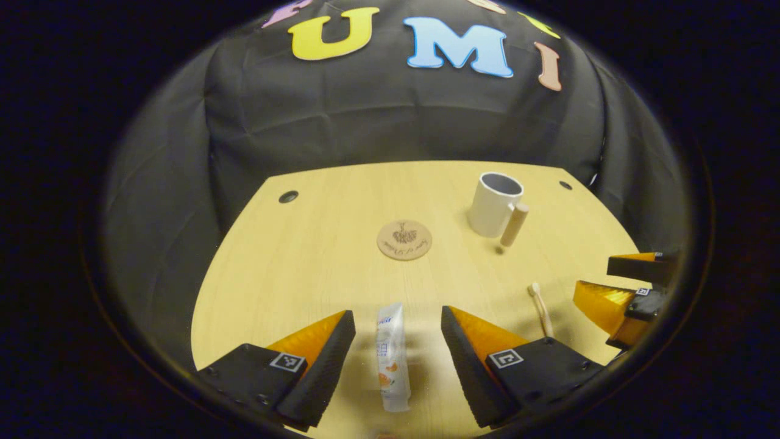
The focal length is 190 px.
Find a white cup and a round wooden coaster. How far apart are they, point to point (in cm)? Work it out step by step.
White cup: pixel (495, 204), depth ≈ 28.8 cm
Round wooden coaster: pixel (404, 239), depth ≈ 33.3 cm
Offset in the image plane ≈ 16.3 cm
Depth offset = 33.3 − 28.8 = 4.5 cm
Straight-line distance = √(offset in the image plane² + depth offset²) = √(16.3² + 4.5²) = 16.9 cm
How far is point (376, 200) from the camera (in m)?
0.427
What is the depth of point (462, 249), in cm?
31.5
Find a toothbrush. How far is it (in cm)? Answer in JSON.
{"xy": [540, 308], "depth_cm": 21.7}
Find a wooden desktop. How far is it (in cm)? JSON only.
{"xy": [317, 268], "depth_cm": 29.6}
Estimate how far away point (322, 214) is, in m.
0.398
